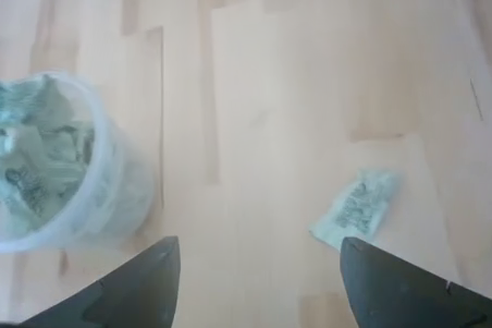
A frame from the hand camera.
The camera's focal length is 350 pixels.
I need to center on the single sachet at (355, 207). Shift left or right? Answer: right
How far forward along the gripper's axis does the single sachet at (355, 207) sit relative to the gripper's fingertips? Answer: about 96 mm
